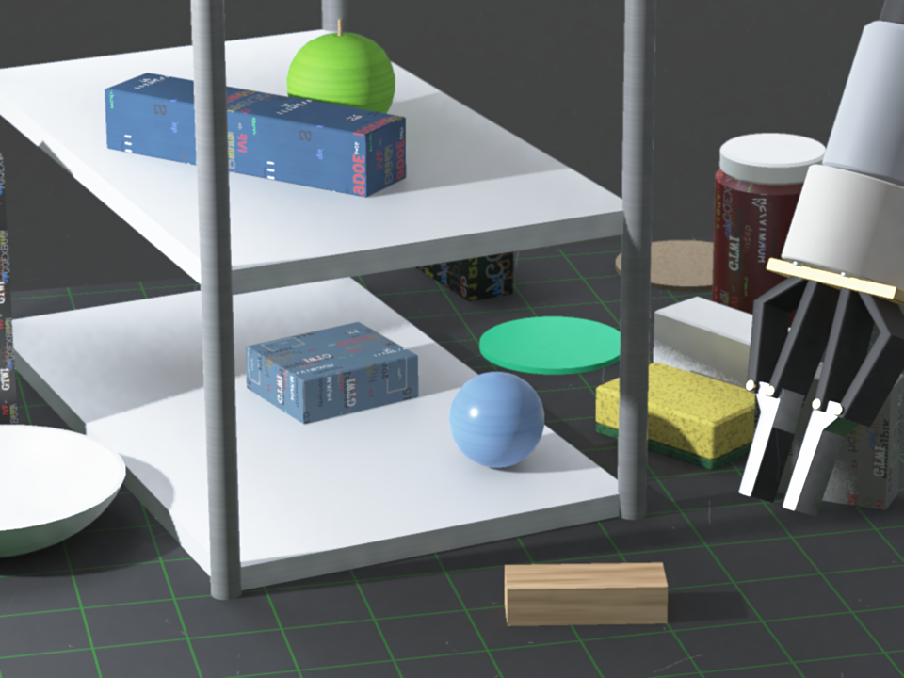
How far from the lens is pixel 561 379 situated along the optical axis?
204.2 cm

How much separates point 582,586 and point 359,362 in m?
0.311

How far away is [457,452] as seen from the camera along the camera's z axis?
1.891m

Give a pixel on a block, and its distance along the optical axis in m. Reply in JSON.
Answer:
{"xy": [586, 594], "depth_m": 1.695}

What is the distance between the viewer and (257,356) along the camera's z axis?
1.968 m

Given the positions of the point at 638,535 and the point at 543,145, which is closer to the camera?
the point at 638,535

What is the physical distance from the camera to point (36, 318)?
2.113m

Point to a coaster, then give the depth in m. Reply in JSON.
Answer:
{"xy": [551, 346], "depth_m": 2.089}

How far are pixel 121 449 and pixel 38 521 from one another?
9.3 centimetres

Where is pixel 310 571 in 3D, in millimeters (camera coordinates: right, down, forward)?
(-79, 130, 1759)

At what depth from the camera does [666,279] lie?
7.259ft

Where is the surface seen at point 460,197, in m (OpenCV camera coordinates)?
(0.005, -0.081, 1.794)

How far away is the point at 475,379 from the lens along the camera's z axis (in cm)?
185.6

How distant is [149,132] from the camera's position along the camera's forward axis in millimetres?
1863

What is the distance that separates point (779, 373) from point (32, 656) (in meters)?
0.431

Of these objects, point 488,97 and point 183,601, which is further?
point 488,97

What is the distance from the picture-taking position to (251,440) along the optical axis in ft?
6.269

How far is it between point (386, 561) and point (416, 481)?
8.5 centimetres

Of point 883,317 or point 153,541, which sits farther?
point 153,541
